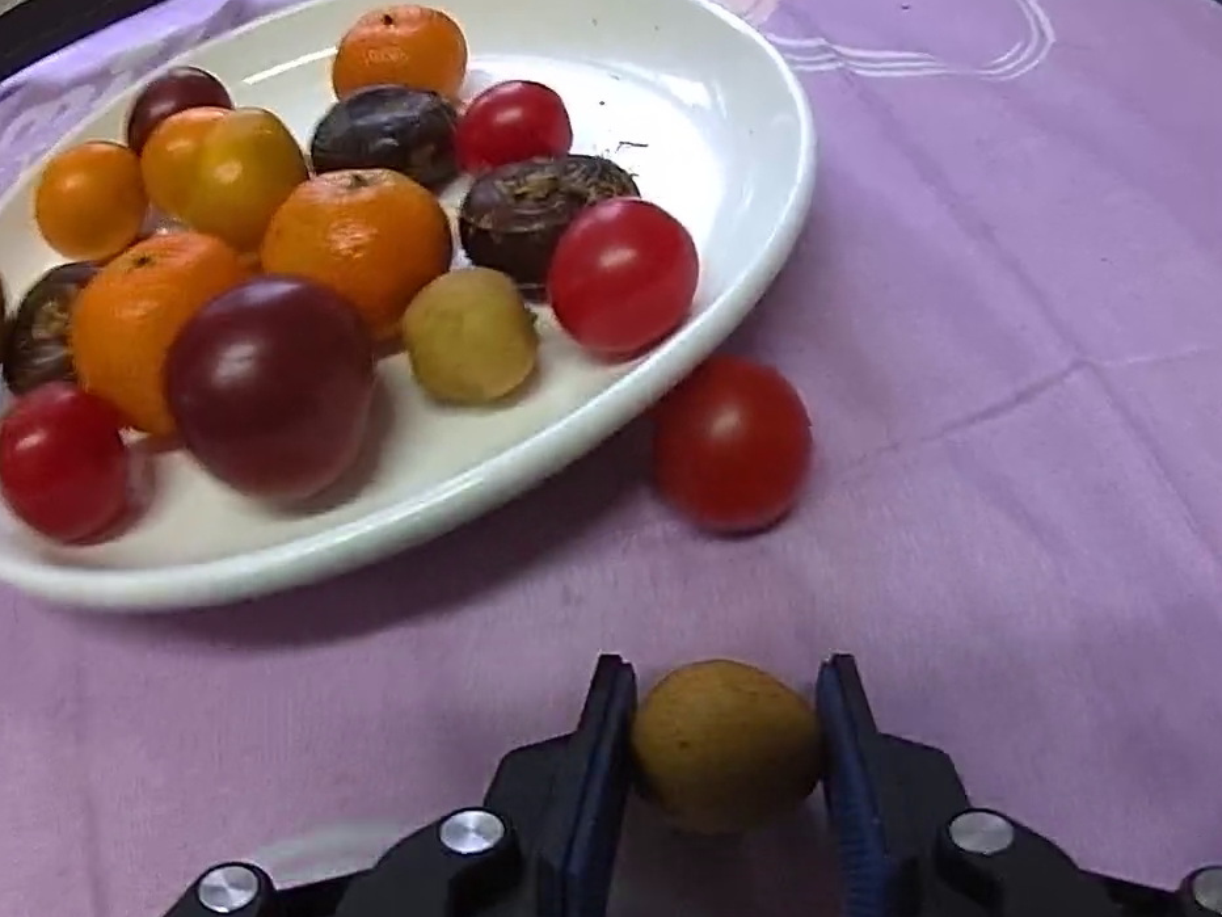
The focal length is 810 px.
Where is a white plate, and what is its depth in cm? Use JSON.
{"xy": [708, 64], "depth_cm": 21.5}
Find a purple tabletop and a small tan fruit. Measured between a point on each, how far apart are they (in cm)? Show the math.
Purple tabletop: pixel (1128, 248), depth ≈ 20.4 cm
Small tan fruit: pixel (725, 743), depth ≈ 10.3 cm
Offset in the image plane ≈ 15.4 cm
Depth offset = 20.4 - 10.3 = 10.1 cm
Straight-line distance = √(offset in the image plane² + depth offset²) = √(15.4² + 10.1²) = 18.4 cm
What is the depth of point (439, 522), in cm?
11.2
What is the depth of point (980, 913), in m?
0.070
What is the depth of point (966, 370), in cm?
18.0
